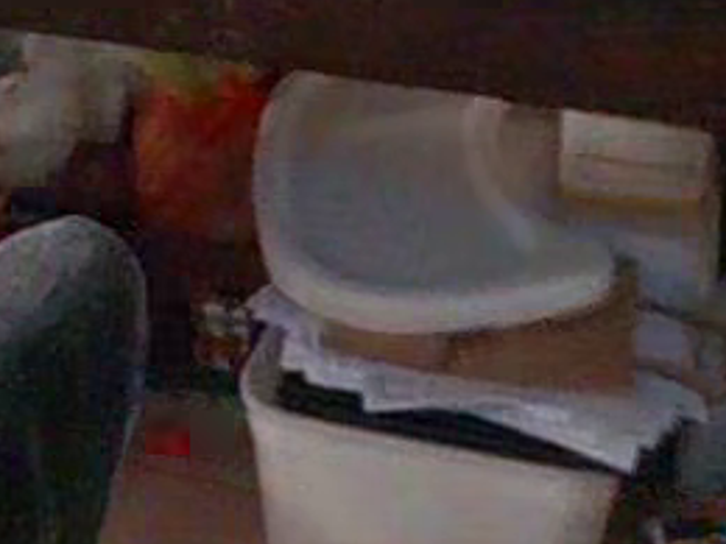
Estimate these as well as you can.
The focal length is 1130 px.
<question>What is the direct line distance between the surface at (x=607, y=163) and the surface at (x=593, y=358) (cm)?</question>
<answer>19</answer>
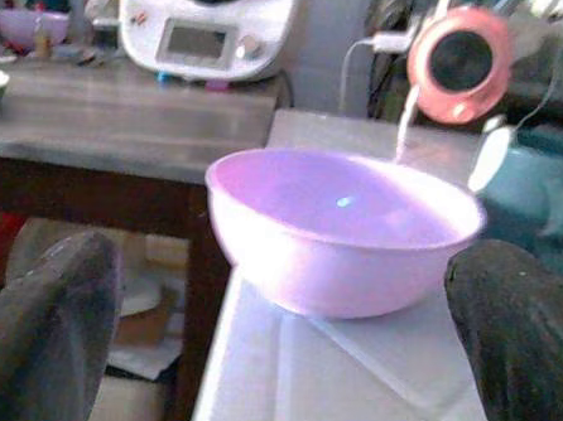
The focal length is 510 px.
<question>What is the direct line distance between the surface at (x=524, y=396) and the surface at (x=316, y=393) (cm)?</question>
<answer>17</answer>
